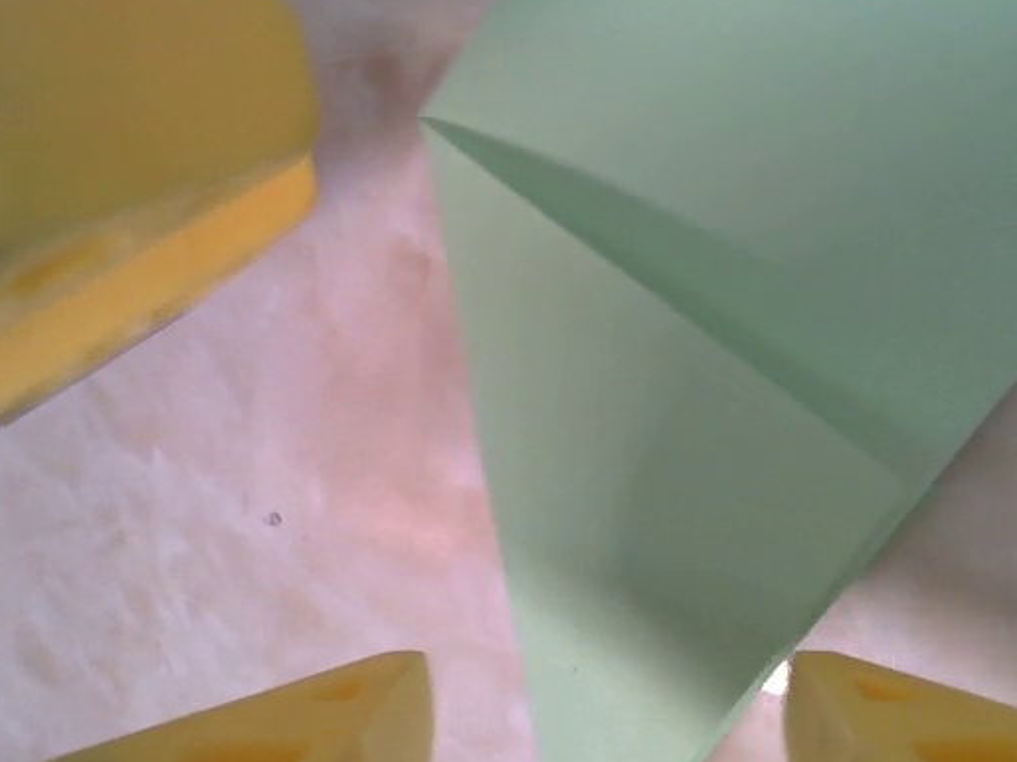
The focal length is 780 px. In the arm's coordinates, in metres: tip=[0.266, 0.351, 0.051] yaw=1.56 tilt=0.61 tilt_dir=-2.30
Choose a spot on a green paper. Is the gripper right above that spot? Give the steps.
Green paper: pixel (788, 173)
Spot straight below the gripper: (722, 593)
Gap right in the image ~ 0.011 m
Gap up in the image ~ 0.067 m
Image right, in the arm's axes = (cos(yaw), sin(yaw)) = (cos(1.56), sin(1.56)) = (0.011, 1.000)
Image up, in the arm's axes = (-sin(yaw), cos(yaw)) = (-1.000, 0.011)
Move = gap right * image right + gap up * image up = 0.011 * (0.011, 1.000) + 0.067 * (-1.000, 0.011) = (-0.067, 0.012) m
Target = tip + move = (0.266, 0.351) + (-0.067, 0.012) = (0.199, 0.363) m
Length of the move = sqrt((-0.067)**2 + 0.012**2) = 0.068 m
Lined up (within 0.02 m)? 0.068 >= 0.02, so no
